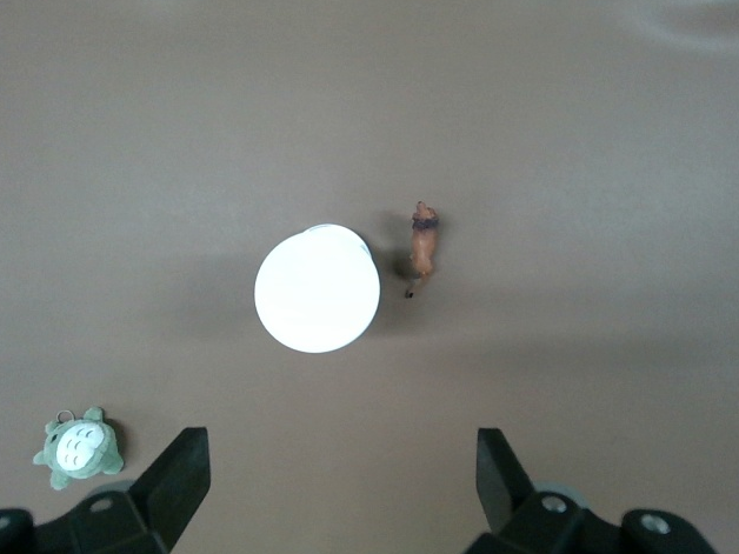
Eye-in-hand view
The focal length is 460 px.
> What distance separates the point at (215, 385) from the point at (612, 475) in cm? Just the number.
60.1
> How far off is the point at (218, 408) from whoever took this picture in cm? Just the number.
65.9
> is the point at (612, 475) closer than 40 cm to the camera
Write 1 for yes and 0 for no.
0
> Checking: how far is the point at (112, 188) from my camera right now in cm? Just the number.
63.5
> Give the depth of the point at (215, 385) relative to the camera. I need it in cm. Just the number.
65.6
